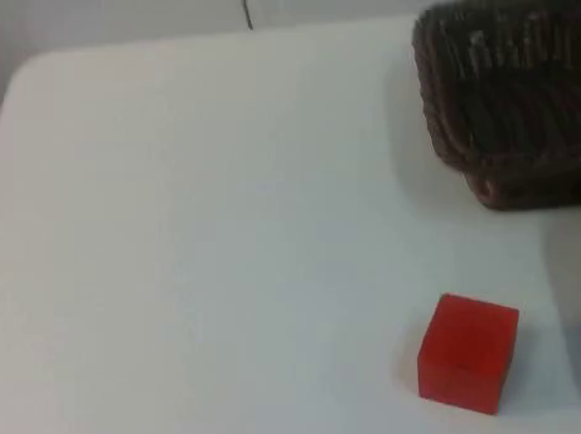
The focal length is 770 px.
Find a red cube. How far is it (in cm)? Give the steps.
Position in the image: (468, 345)
Edge pixels: (453, 404), (478, 301)
Apparent span = √((478 − 453)² + (404 − 301)²) = 106 px
True span ≈ 6.3 cm
Distance = focal length × true span / apparent span = 770 × 6.3 / 106 = 45.8 cm
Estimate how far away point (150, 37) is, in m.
0.690
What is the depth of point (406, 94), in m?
0.636
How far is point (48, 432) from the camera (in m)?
0.470
